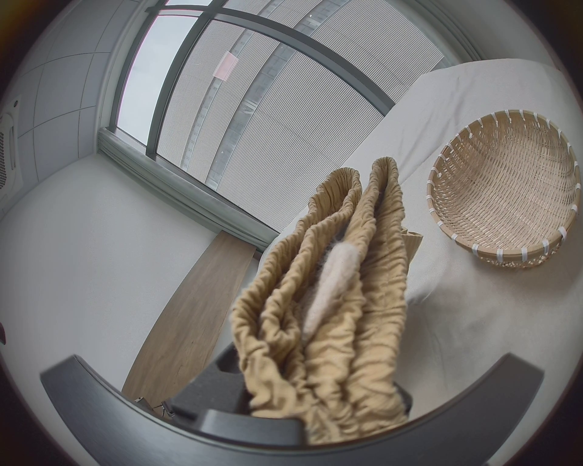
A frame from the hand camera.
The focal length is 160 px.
> What's the depth to the point at (299, 155)? A rough figure will do.
The point at (299, 155) appears at a camera distance of 1.1m.
> Please tell me the depth of the point at (202, 171) as seen from the camera. A rough figure will do.
The point at (202, 171) sits 1.3m from the camera.
> How far into the scene is the point at (352, 139), counting from the camera? A rough figure will do.
The camera is separated from the point at (352, 139) by 1.0m.
> Can you tell if the point at (205, 187) is more than 0.89m away from the camera? Reply YES or NO.
YES
> dist the point at (205, 187) to the point at (299, 155)? A rough figure will do.
From the point at (205, 187) to the point at (299, 155) it is 0.9m.
> How far does the point at (202, 228) lie from the point of view of this shot? A rough figure will do.
The point at (202, 228) appears at a camera distance of 1.4m.
> Find the distance between the point at (199, 174) and the camera. A rough figure will do.
The photo places the point at (199, 174) at a depth of 1.3m.
> What's the distance to the point at (219, 273) from the camera position? A rough figure will do.
The camera depth at the point at (219, 273) is 1.2m.
